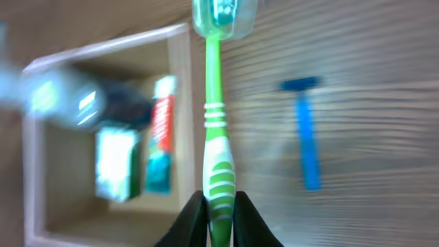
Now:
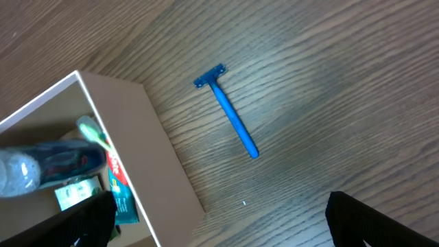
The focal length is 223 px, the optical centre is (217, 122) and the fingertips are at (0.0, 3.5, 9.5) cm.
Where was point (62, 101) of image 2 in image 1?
[145, 51]
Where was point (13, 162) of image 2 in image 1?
[88, 87]
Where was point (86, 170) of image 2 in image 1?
[136, 124]
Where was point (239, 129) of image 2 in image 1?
[308, 152]
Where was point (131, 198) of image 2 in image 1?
[167, 169]
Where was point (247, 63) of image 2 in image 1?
[345, 87]
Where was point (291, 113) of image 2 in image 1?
[372, 162]
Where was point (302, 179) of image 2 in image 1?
[353, 235]
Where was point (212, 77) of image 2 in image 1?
[302, 86]
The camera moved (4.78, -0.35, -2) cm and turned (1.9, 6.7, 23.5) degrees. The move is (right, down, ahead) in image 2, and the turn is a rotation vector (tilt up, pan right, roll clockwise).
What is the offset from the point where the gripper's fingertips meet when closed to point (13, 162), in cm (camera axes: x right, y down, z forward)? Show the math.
Match in image 1: (88, 87)
Lens distortion: small
Corrected for the turn = (88, 87) rotated by (-1.9, -6.7, -23.5) degrees = (49, 156)
Shift in x = 49 - 13 = 36 px
Pixels from centre = 49 - 217 = -168 px
Depth = (focal length * move right - pixels from centre * move ahead) / shift = (223 * 4.78 - (-168) * (-2)) / 36 = (1065.94 - 336) / 36 = 729.94 / 36 = 20.3 cm
Right of the camera: about -18.8 cm
Down from the camera: about 3.7 cm
From the fingertips = (right, down, depth) - fingertips = (-18.8, 3.7, 20.3) - (0.0, 3.5, 9.5) = (-18.8, 0.2, 10.8) cm
If I closed now, would that point be between the fingertips? no
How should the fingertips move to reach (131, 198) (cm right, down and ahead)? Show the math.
Match in image 1: (167, 169)
Lens distortion: small
Corrected for the turn = (167, 169) rotated by (-1.9, -6.7, -23.5) degrees = (165, 200)
Shift in x = 165 - 131 = 34 px
Pixels from centre = 165 - 217 = -52 px
Depth = (focal length * move right - pixels from centre * move ahead) / shift = (223 * 4.78 - (-52) * (-2)) / 34 = (1065.94 - 104) / 34 = 961.94 / 34 = 28.3 cm
Right of the camera: about -11.1 cm
Down from the camera: about 9.8 cm
From the fingertips = (right, down, depth) - fingertips = (-11.1, 9.8, 28.3) - (0.0, 3.5, 9.5) = (-11.1, 6.3, 18.8) cm
If I closed now, would that point be between the fingertips? no
